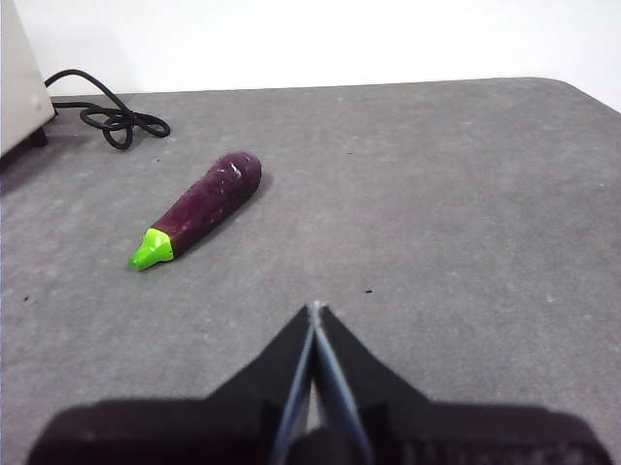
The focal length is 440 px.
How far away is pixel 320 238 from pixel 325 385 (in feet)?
0.88

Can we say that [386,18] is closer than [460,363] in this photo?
No

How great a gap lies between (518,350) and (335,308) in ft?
0.38

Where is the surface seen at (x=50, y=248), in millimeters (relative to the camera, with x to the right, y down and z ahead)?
(-223, 15, 367)

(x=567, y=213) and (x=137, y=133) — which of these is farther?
(x=137, y=133)

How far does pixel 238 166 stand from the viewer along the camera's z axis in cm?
40.2

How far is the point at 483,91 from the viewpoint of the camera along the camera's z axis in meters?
0.69

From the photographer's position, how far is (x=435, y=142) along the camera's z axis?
1.737 feet

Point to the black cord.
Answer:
[110, 115]

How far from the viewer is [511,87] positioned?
0.71 m

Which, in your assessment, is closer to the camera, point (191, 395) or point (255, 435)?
point (255, 435)

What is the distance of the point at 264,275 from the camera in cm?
33.0

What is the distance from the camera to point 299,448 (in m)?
0.10

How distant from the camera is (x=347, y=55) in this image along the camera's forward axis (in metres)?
0.73

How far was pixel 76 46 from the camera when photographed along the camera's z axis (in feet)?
2.33

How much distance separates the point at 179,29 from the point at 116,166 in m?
0.31

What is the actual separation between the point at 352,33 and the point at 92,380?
2.076 ft

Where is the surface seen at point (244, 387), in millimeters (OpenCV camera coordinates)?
(-14, 29, 82)
